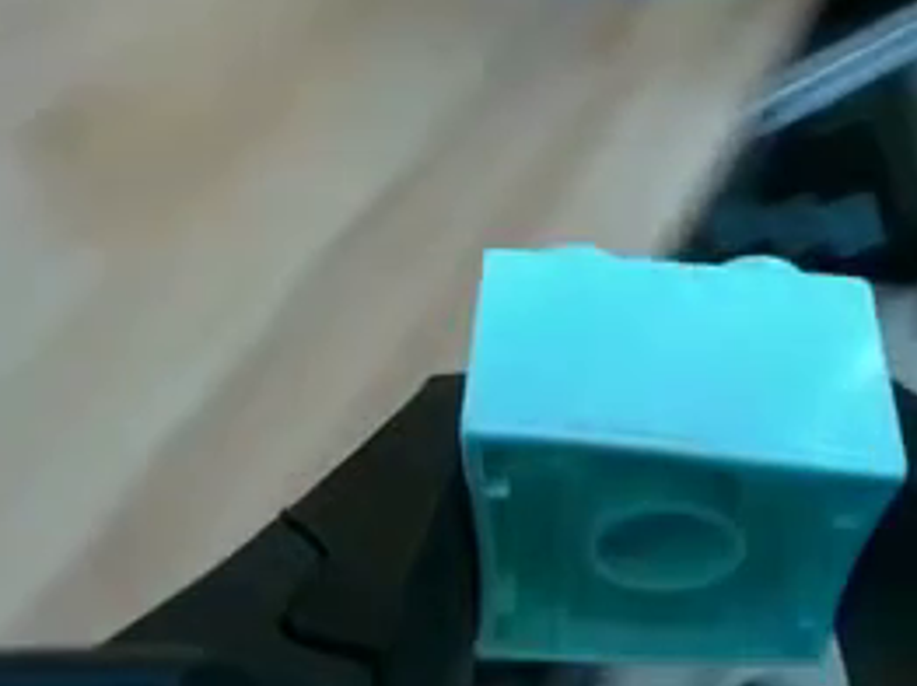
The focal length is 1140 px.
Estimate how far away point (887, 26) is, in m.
0.594
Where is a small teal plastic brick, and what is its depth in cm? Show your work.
Position in the image: (684, 446)
Opposite edges: (463, 455), (904, 455)
Size in pixels = 904 - 463 = 441 px
True size ≈ 3.2 cm
Distance = focal length * true size / size in pixels = 1140 * 3.2 / 441 = 8.3 cm
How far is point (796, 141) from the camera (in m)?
0.718
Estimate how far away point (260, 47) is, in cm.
33.1
